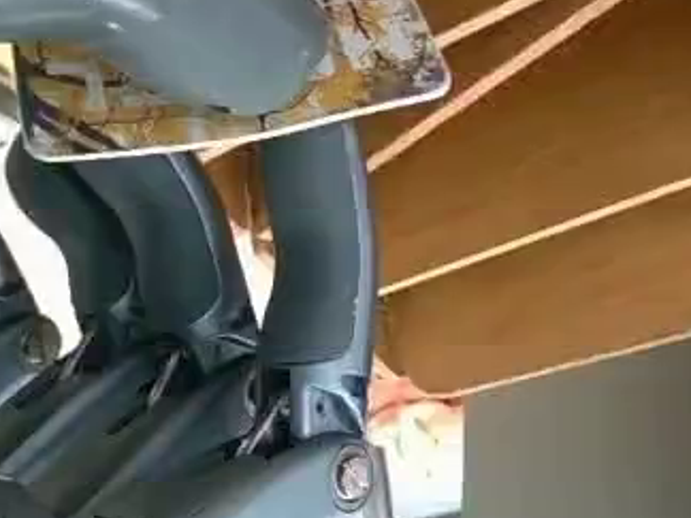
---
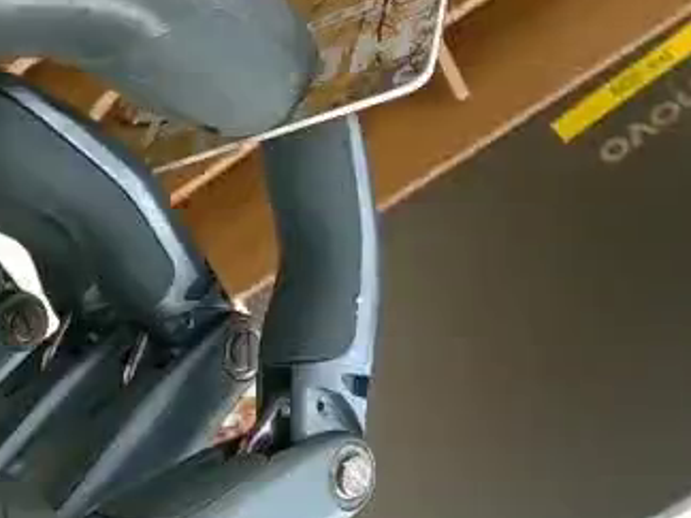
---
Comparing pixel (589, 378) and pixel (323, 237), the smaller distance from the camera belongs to pixel (323, 237).
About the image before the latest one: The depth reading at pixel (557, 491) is 10.9 inches.
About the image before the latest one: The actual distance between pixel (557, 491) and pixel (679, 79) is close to 5.8 inches.
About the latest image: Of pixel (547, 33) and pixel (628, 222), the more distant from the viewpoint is pixel (628, 222).
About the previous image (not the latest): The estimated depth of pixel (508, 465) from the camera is 11.4 inches.
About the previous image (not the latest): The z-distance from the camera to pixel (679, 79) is 6.8 inches.
